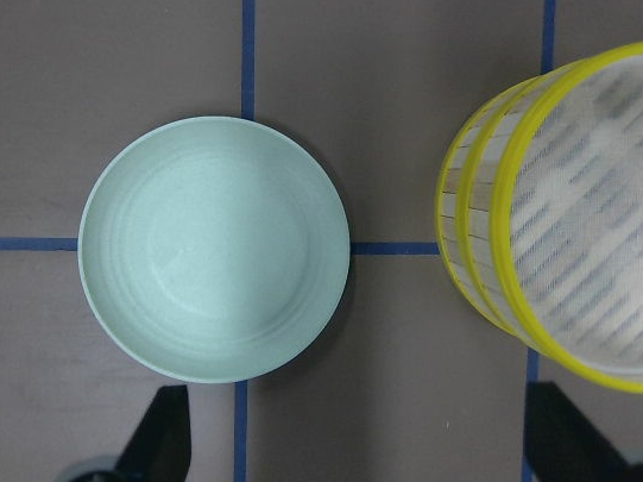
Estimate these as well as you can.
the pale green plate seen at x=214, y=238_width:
0.20 meters
